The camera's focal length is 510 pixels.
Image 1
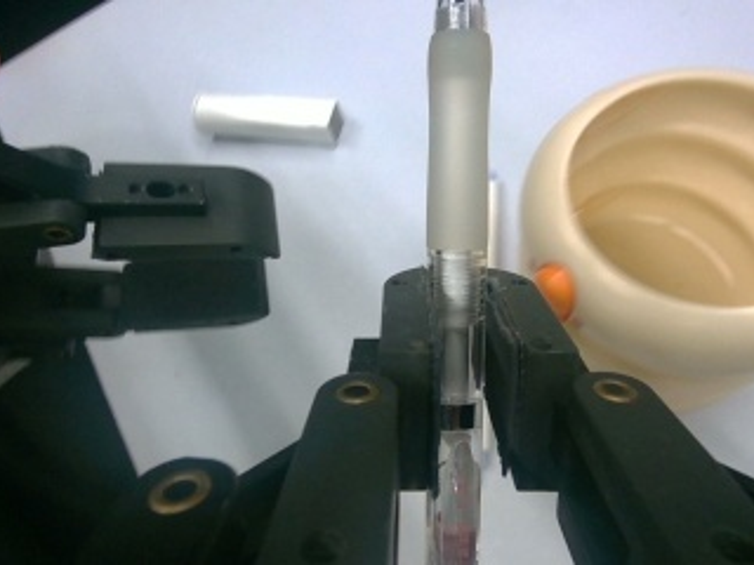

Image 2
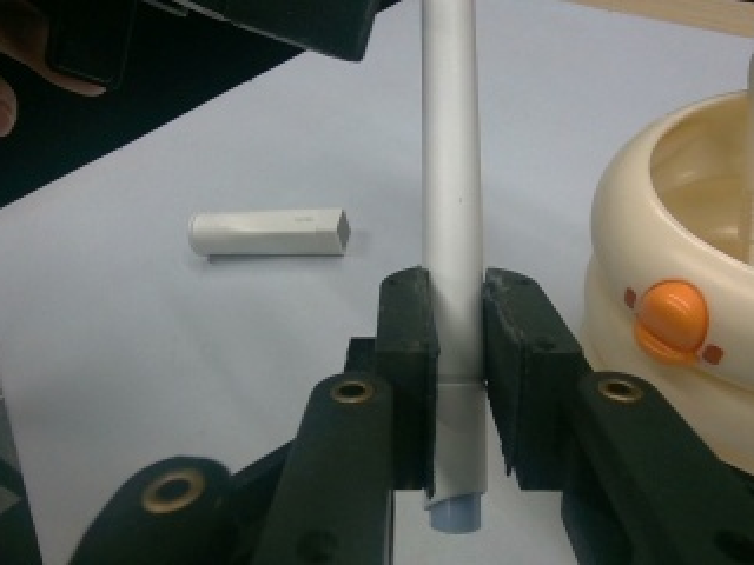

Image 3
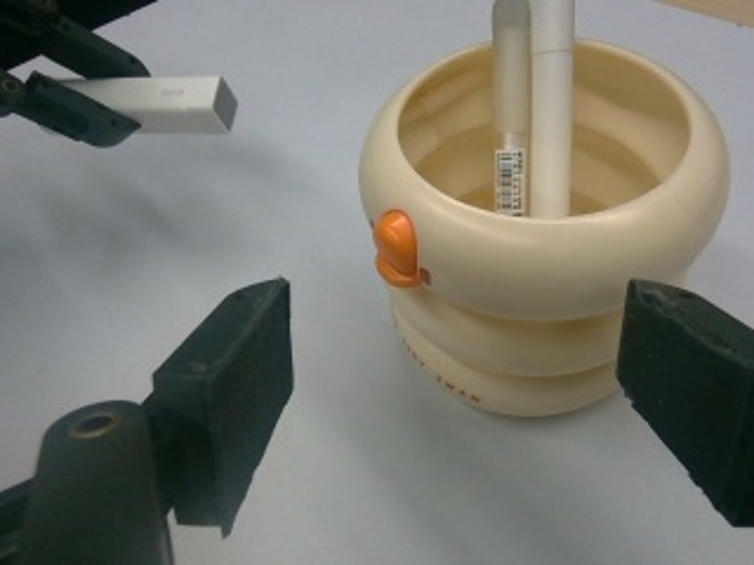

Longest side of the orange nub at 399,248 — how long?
2.0 centimetres
